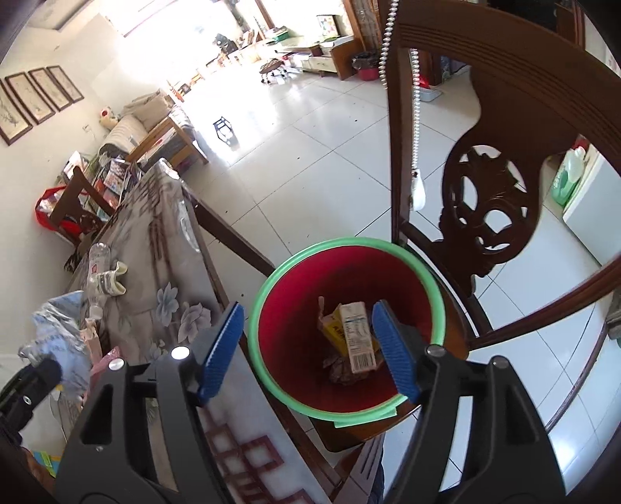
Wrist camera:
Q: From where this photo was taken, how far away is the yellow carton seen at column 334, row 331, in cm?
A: 41.4 centimeters
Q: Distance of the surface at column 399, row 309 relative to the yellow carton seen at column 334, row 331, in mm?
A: 123 millimeters
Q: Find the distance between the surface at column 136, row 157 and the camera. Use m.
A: 1.600 meters
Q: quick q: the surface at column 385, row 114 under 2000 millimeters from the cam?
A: Yes
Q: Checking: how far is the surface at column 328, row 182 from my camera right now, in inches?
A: 52.1 inches
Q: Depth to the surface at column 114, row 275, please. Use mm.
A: 323 millimeters
